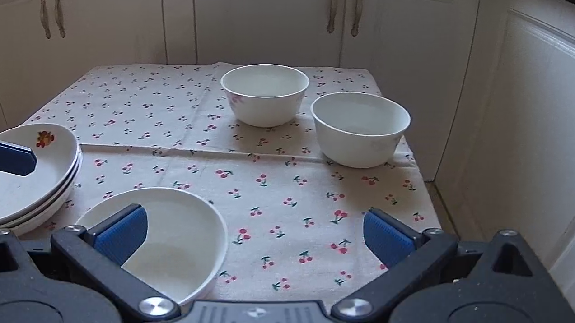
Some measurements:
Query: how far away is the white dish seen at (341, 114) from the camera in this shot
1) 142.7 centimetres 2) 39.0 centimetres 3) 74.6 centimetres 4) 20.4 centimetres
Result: 2
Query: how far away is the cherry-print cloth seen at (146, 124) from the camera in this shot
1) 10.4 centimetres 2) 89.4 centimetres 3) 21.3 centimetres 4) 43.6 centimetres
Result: 4
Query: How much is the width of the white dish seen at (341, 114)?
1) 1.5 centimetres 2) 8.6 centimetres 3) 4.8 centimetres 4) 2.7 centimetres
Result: 2
